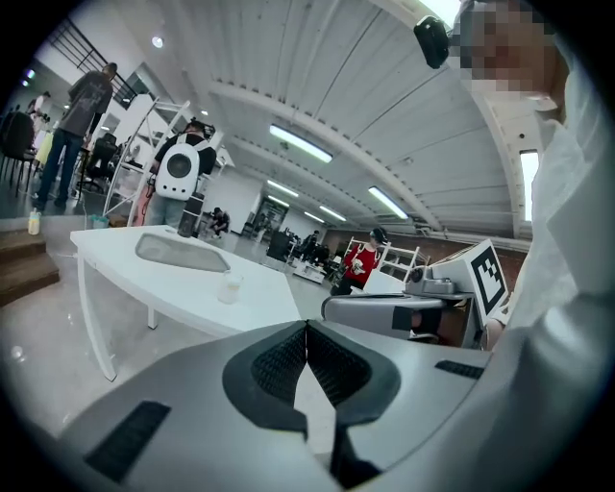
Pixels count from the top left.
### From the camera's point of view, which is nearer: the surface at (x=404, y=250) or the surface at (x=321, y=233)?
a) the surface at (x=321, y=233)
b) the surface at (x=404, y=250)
b

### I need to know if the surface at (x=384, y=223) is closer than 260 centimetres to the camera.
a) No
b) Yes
a

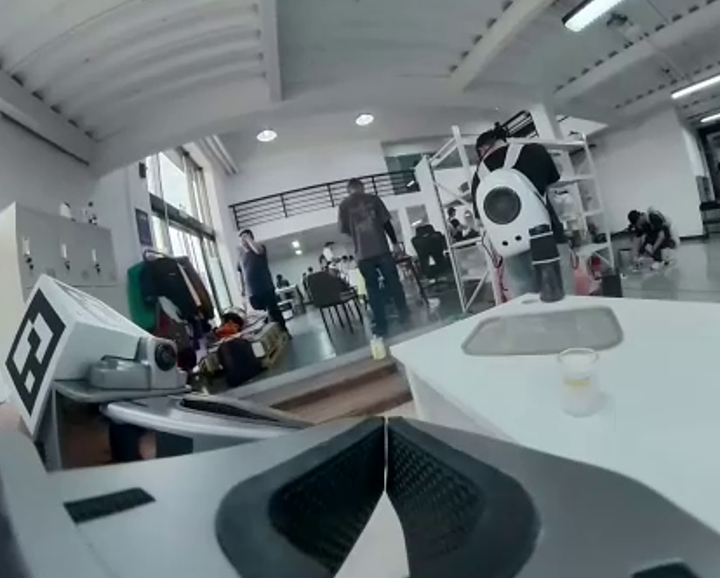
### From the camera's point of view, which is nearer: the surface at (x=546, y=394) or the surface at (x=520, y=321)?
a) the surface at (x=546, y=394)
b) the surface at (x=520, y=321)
a

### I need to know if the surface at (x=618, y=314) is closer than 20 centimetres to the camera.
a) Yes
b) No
b

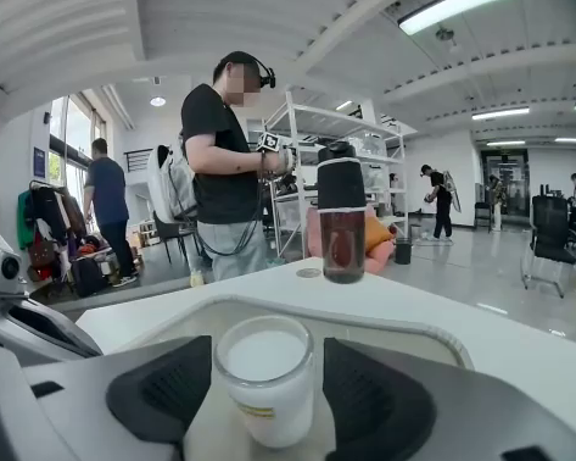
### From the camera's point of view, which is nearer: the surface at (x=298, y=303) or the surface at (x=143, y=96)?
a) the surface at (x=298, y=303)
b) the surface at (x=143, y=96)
a

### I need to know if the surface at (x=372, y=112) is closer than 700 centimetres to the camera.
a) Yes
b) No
a

